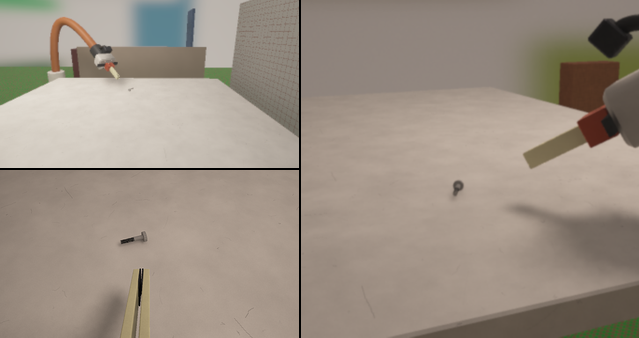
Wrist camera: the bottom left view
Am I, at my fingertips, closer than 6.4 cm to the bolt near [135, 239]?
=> no
